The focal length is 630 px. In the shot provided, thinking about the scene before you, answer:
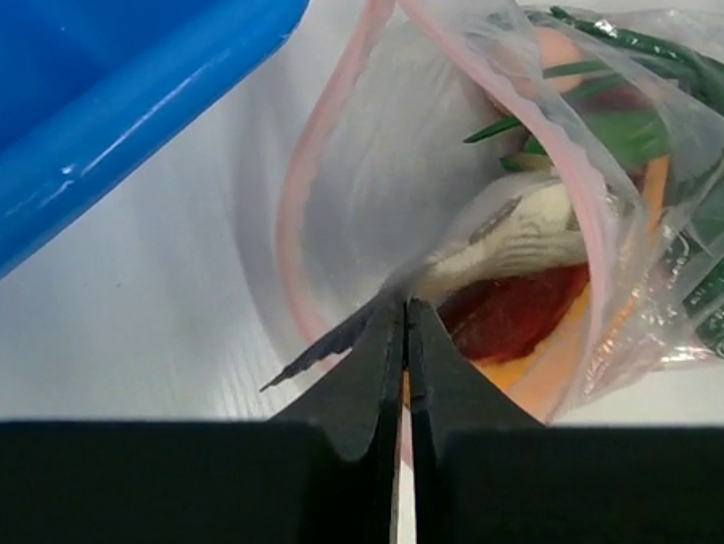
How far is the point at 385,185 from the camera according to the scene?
0.29 m

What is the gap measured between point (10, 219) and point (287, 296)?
151mm

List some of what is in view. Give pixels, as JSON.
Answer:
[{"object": "grey fish", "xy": [512, 234]}]

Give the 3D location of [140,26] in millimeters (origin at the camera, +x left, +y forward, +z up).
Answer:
(77, 222, 86)

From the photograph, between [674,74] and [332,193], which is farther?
[674,74]

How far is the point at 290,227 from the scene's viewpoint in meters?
0.28

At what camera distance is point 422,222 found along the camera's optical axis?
300 millimetres

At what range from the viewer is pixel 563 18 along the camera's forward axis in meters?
0.33

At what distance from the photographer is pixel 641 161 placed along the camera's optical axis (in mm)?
298

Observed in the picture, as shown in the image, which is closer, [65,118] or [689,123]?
[65,118]

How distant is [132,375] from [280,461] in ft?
0.74

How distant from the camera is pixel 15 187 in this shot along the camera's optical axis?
0.413 feet

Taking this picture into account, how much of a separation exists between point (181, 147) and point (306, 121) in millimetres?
57

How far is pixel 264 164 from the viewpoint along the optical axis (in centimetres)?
27.5

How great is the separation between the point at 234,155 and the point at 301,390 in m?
0.10

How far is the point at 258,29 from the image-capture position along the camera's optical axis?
0.495ft

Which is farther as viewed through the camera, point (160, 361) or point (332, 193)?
point (332, 193)

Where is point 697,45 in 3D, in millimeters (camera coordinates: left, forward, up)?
(-219, 383, 148)
